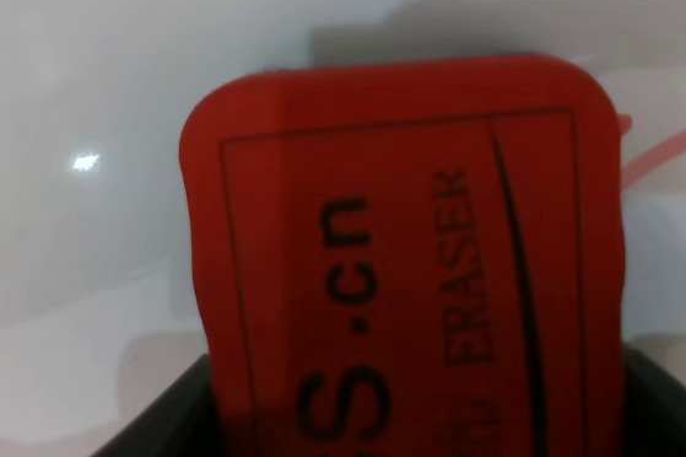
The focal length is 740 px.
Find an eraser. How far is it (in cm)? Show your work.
Position in the image: (405, 267)
Endpoints: (193, 270), (622, 270)
Size in pixels = 622 − 193 = 429 px
Physical size ≈ 4.9 cm
Distance = focal length × physical size ÷ size in pixels = 740 × 4.9 ÷ 429 = 8.5 cm
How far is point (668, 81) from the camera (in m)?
0.103
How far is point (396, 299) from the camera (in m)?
0.086
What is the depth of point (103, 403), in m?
0.121
